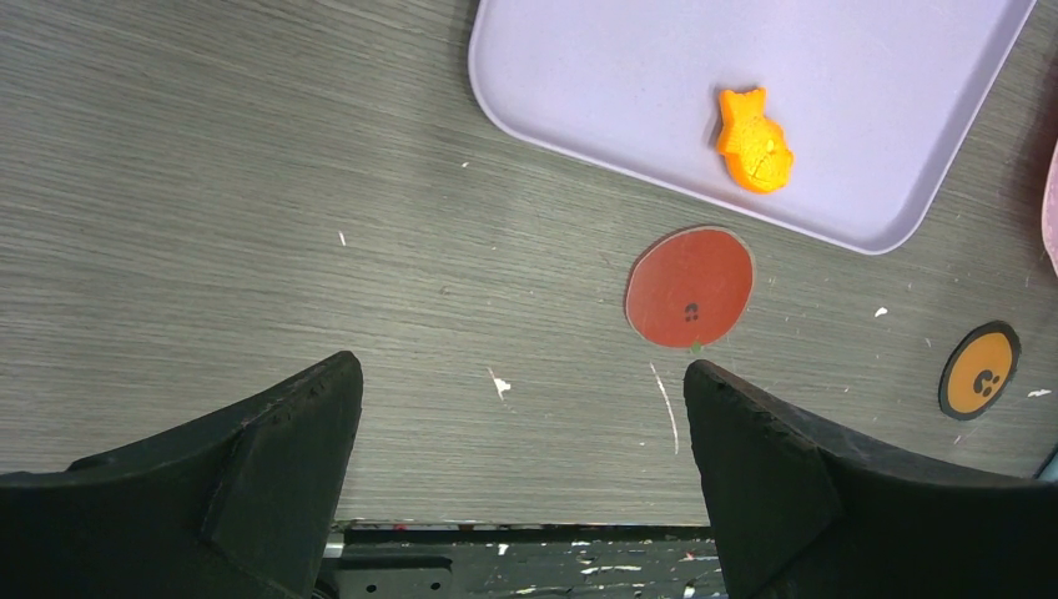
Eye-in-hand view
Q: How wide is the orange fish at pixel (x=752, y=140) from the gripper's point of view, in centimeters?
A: ~3.8 centimeters.
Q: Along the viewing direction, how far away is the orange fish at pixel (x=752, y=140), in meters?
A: ~0.285 meters.
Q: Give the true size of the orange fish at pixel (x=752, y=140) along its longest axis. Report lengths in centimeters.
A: ~6.1 centimeters.
